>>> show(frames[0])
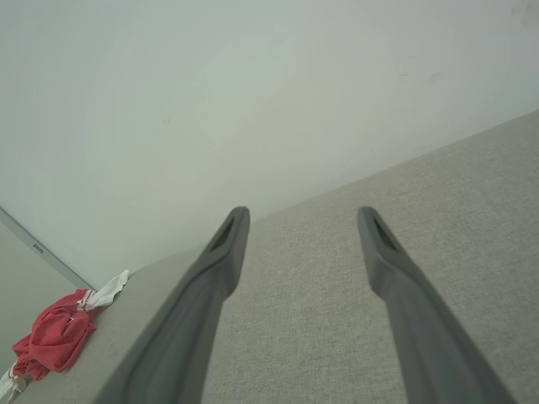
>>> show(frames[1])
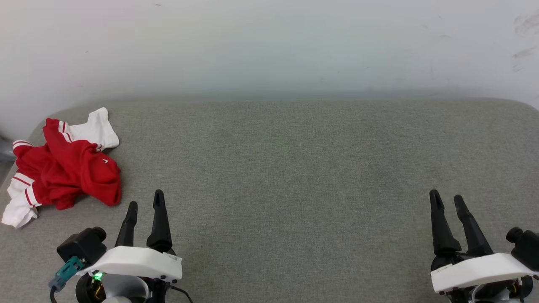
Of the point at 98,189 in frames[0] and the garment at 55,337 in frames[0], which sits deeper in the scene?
point at 98,189 in frames[0]

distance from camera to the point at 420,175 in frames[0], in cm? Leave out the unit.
35.4

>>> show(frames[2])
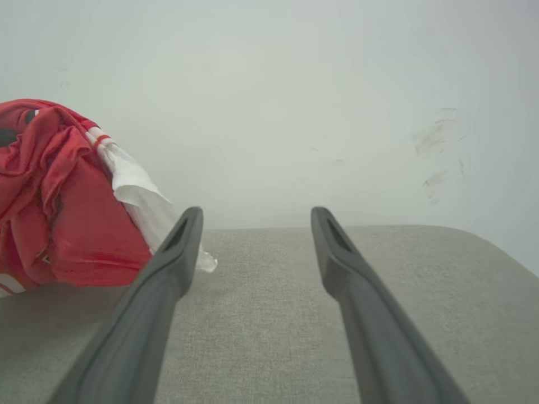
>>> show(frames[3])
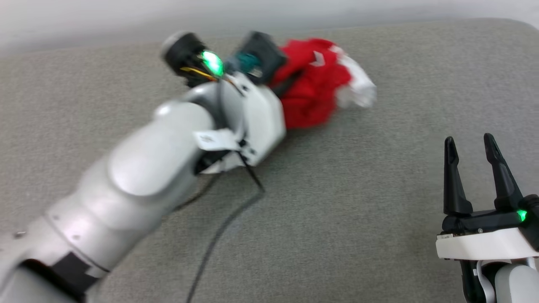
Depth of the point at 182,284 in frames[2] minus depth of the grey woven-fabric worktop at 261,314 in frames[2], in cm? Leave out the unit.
-19.0

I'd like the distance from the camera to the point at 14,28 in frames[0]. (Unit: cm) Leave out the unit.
61.8

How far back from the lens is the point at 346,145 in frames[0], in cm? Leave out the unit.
58.0

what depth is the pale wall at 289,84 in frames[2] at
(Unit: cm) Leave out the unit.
50.9

